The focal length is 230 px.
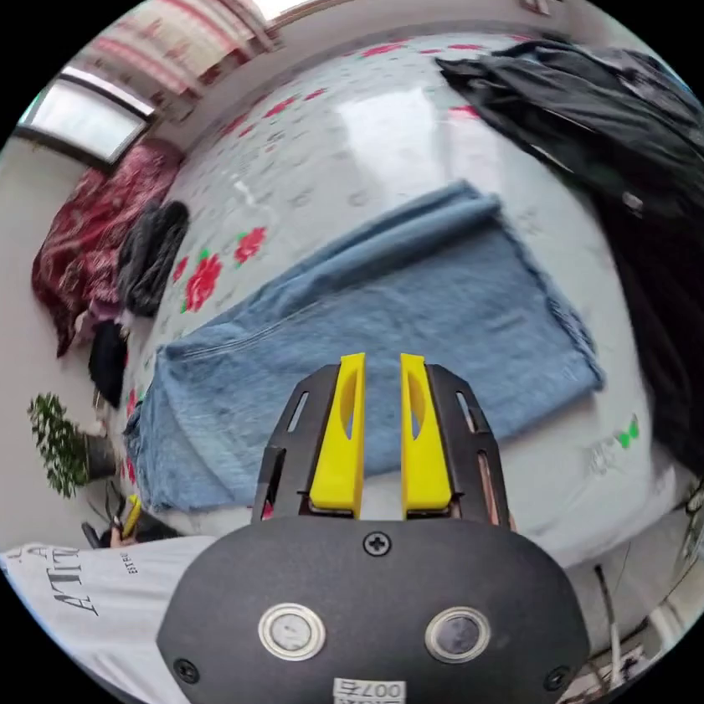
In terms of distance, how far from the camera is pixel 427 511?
5.6 centimetres

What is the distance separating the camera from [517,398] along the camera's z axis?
221 mm

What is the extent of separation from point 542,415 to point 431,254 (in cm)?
24.4

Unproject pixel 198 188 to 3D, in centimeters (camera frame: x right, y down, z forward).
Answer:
(-70.8, -74.3, 80.1)

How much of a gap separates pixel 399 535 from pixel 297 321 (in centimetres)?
33.9

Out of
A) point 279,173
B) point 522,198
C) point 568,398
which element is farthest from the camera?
point 279,173

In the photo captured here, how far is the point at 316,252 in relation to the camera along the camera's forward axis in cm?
38.0

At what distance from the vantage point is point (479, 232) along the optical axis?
269mm

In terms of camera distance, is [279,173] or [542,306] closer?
[542,306]

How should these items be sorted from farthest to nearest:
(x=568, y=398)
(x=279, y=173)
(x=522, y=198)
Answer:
(x=279, y=173) → (x=522, y=198) → (x=568, y=398)

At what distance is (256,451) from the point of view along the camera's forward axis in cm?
36.6

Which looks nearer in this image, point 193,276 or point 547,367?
point 547,367

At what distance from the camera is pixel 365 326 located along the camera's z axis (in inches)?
12.31

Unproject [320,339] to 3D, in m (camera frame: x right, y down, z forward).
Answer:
(-0.046, -0.018, 0.338)

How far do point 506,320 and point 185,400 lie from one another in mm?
590

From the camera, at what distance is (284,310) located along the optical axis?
36.9 cm

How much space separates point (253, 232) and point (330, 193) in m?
0.21

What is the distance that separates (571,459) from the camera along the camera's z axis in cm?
17.9

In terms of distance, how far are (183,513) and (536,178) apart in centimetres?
102.9

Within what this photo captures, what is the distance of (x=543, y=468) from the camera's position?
0.19m

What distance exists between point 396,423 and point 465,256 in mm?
234

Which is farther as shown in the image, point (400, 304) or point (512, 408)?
point (400, 304)

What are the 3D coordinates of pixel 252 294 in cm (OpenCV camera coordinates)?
(-19.4, -11.2, 43.0)
